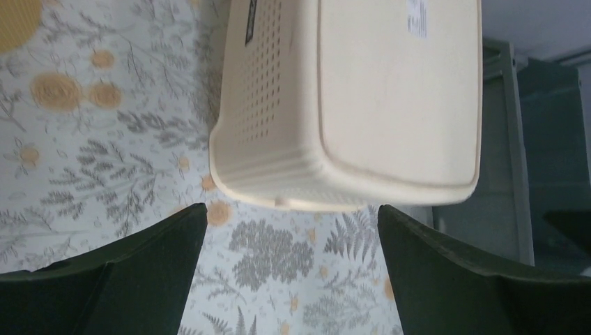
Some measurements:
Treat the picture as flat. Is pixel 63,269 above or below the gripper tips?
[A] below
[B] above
[A]
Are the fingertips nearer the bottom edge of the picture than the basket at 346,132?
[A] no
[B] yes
[B]
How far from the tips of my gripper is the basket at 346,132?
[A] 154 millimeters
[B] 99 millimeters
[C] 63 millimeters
[B]
